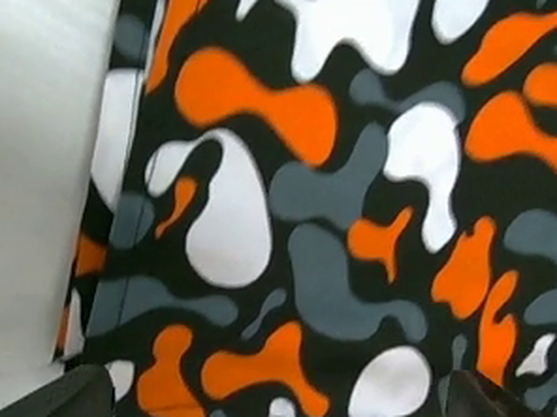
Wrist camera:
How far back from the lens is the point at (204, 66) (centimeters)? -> 24.5 cm
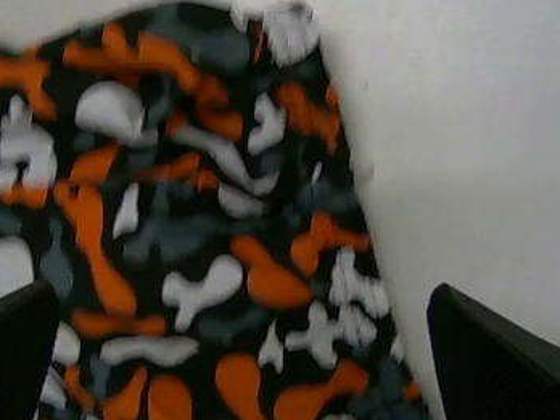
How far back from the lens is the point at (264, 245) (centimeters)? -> 30.6 cm
